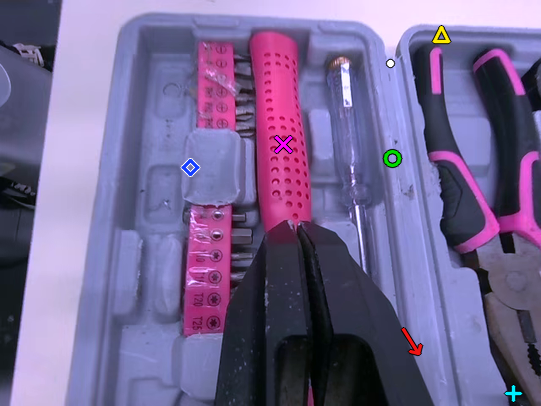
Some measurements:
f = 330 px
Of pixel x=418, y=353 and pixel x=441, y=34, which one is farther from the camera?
pixel x=441, y=34

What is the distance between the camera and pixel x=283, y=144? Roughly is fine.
0.13 meters

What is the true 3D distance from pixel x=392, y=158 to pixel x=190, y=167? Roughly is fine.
0.08 meters

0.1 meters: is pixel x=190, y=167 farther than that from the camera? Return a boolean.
true

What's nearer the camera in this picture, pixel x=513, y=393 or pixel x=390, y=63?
pixel x=513, y=393

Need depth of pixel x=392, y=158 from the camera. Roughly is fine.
0.13 meters

